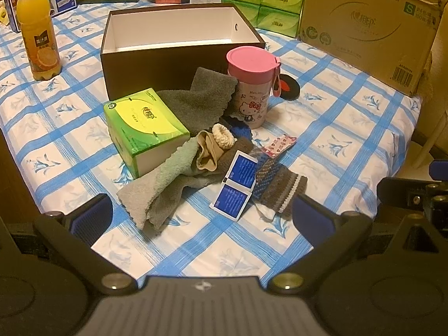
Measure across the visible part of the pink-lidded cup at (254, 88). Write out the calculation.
Physical span ≈ 15.5 cm
Endpoints: (252, 46), (257, 127)
Span in pixels = √((257 − 252)² + (127 − 46)²) = 81 px
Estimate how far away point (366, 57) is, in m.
0.716
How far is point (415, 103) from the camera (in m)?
0.657
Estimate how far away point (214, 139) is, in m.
0.475
